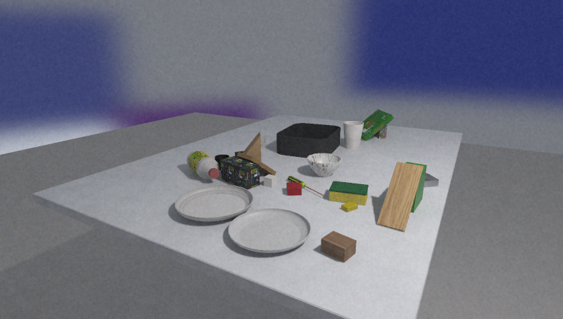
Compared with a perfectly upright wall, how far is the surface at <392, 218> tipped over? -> 47 degrees
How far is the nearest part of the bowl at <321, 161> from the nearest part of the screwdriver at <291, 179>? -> 71 mm
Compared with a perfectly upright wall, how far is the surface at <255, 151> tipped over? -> 0 degrees
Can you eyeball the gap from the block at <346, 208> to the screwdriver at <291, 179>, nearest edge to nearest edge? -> 75 mm
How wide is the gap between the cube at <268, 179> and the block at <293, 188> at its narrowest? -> 45 mm
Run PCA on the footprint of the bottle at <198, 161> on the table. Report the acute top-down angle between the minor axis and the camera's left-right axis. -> 32 degrees
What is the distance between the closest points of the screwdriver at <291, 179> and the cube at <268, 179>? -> 42 mm
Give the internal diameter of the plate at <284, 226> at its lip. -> 176 mm
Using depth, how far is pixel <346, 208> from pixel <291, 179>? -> 233 mm
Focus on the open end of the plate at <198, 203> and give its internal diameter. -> 191 mm
